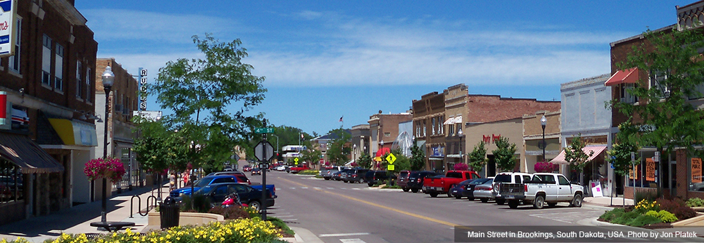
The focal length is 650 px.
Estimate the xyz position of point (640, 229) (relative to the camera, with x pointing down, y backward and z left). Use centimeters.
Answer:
(308, -1862, -822)

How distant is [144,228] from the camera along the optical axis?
1952 centimetres

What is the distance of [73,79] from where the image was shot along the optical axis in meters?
26.8

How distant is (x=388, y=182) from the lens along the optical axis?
55.7 m

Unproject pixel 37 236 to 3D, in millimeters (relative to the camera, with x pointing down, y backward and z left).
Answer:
(3049, -17391, 8373)

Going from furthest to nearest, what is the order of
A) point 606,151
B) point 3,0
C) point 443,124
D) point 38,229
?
1. point 443,124
2. point 606,151
3. point 38,229
4. point 3,0

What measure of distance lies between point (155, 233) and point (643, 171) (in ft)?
99.4

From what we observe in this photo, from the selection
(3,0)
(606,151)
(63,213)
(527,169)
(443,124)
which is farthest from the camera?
(443,124)

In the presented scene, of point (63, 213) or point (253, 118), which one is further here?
point (63, 213)

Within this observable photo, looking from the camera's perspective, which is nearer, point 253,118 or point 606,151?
point 253,118

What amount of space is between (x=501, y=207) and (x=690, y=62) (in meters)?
10.7

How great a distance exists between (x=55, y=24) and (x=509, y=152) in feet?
102

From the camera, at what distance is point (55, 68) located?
24.4m

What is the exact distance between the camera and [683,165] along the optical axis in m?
31.2

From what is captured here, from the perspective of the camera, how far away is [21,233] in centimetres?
1805

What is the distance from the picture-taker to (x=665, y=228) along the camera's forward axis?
18500 millimetres

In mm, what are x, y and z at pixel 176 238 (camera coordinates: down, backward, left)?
(1938, -10812, 2897)

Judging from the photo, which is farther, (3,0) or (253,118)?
(253,118)

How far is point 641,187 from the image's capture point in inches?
1353

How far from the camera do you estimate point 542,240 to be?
640 inches

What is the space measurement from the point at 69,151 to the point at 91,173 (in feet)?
23.4

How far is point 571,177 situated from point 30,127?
31.4 meters

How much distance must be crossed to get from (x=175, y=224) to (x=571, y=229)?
1115 centimetres
